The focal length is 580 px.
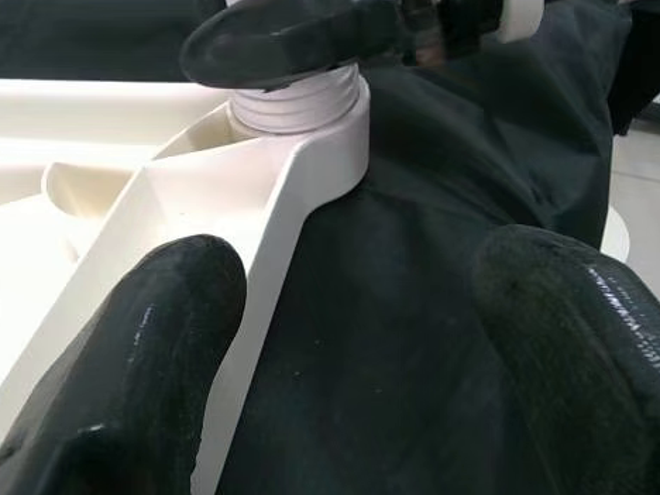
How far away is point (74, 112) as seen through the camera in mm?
235

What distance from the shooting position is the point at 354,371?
174mm

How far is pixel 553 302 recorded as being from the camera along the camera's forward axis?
77 mm

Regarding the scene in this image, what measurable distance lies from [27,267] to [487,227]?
0.162 meters

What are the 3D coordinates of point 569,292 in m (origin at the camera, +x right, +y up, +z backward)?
(0.030, -0.006, -0.074)

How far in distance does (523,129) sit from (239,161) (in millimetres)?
129

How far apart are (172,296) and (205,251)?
0.63 inches

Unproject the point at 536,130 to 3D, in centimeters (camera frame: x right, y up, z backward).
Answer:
(9.0, 5.1, -25.0)

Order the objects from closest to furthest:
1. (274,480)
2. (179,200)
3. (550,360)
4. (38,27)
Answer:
(550,360), (274,480), (179,200), (38,27)

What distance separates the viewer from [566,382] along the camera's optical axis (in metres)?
0.073

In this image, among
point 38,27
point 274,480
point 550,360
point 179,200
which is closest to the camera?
point 550,360

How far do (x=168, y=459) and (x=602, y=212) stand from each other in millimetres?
209

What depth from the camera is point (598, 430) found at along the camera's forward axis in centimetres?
6.7

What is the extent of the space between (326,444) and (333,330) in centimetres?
3.8

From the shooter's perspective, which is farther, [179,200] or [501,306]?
[179,200]

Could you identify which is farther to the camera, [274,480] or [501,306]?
[274,480]

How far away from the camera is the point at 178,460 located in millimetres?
67

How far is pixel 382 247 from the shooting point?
0.687 feet

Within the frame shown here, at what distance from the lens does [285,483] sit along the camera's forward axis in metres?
0.153

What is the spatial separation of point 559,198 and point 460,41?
8.3 cm

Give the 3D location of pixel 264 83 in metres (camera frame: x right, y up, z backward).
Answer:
(-0.021, 0.053, -0.182)

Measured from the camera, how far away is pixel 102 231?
0.172 m
